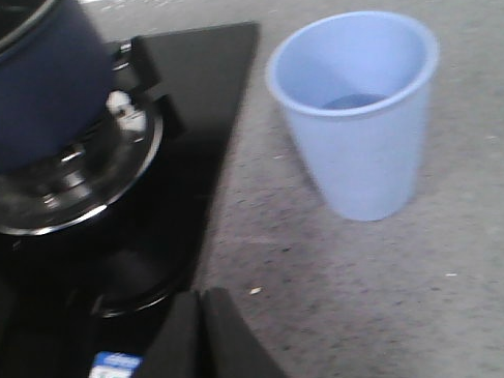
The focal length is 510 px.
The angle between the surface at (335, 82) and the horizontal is 75 deg.
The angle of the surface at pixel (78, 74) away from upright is 2 deg.
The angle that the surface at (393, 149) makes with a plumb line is 7 deg.
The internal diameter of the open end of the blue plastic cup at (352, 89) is 8.1cm.
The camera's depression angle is 48 deg.
